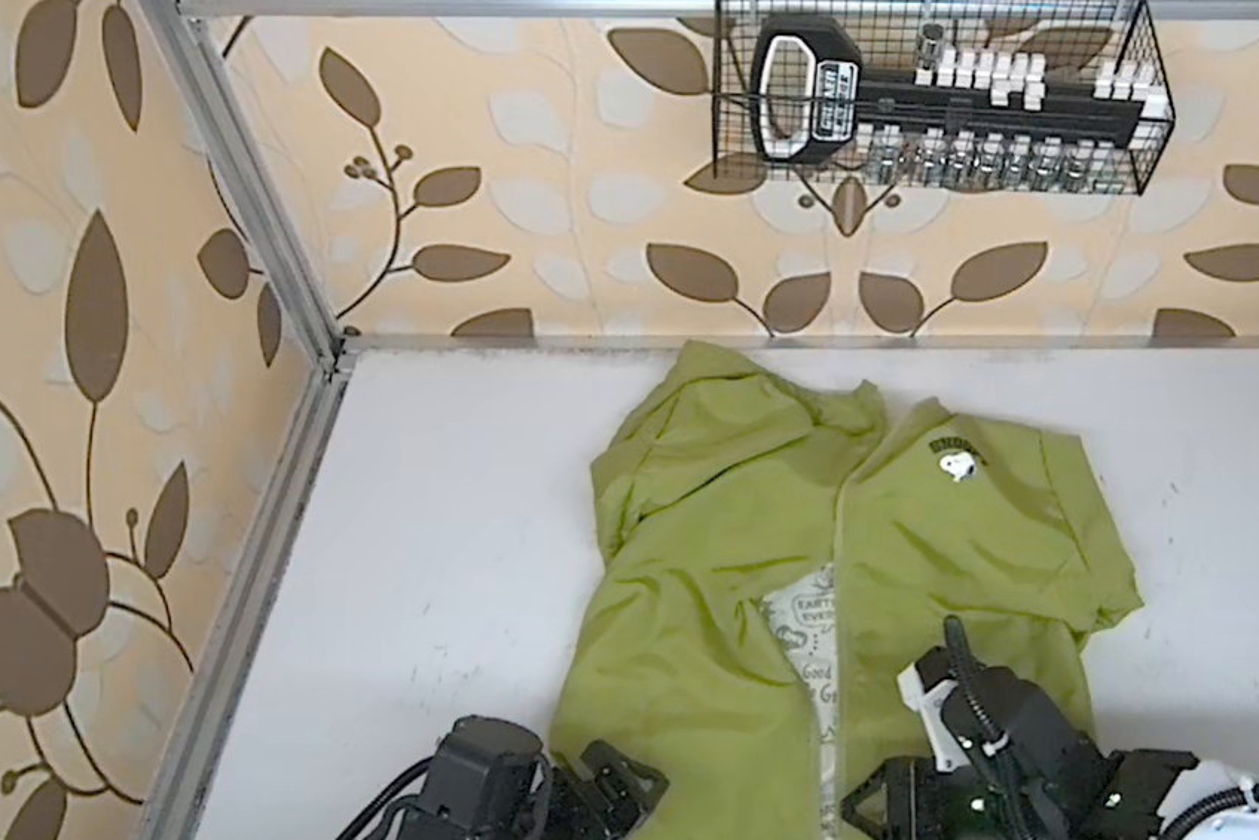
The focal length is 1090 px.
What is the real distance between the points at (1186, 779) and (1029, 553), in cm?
36.2
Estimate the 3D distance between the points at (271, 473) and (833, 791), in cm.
70.2
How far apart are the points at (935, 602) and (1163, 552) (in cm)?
23.7
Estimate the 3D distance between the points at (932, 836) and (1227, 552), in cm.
47.2
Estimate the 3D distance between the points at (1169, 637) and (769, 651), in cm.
36.9
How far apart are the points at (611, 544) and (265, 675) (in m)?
0.33
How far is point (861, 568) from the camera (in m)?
1.00
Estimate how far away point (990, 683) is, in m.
0.71
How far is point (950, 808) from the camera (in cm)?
75.7
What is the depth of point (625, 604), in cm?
97.7
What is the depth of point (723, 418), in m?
1.09
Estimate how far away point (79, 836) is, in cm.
83.9
